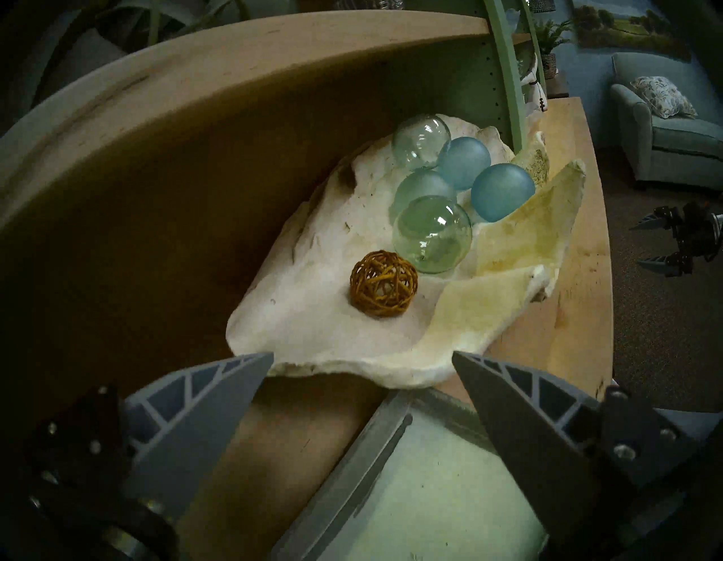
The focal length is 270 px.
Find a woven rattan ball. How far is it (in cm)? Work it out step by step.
Position in the image: (382, 279)
Edges: (366, 314), (397, 255)
Size in pixels = sqrt((397 - 366)^2 + (314 - 255)^2) = 67 px
Real size: about 7.2 cm
Distance = focal length * real size / size in pixels = 270 * 7.2 / 67 = 29.0 cm
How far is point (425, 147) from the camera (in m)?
0.44
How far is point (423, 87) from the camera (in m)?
0.58
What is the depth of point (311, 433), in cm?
32.8
